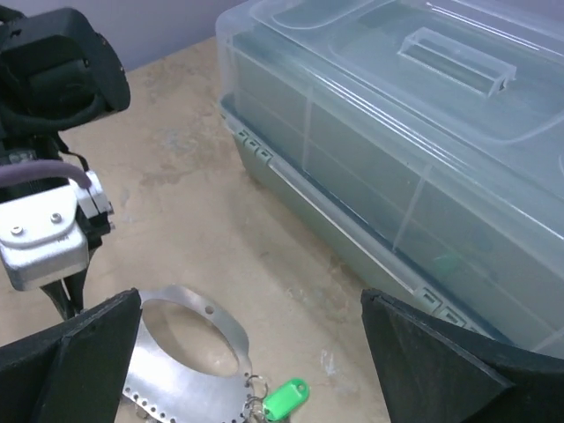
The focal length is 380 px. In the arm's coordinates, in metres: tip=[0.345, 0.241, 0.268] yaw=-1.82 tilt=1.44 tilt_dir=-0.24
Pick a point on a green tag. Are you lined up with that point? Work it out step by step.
Green tag: pixel (285, 399)
Going straight down, the gripper lands at: (279, 403)
Gap right in the picture ≈ 0.005 m
Gap up in the picture ≈ 0.003 m
Picture right, in the arm's axes = (cos(yaw), sin(yaw)) = (cos(-1.82), sin(-1.82)) = (-0.247, -0.969)
Picture up, in the arm's axes = (-sin(yaw), cos(yaw)) = (0.969, -0.247)
Move = gap right * picture right + gap up * picture up = 0.005 * (-0.247, -0.969) + 0.003 * (0.969, -0.247) = (0.002, -0.006) m
Target = tip + move = (0.345, 0.241) + (0.002, -0.006) = (0.347, 0.235) m
Distance to move = sqrt(0.002^2 + (-0.006)^2) = 0.006 m
Lined up (within 0.02 m)? 0.006 < 0.02, so yes
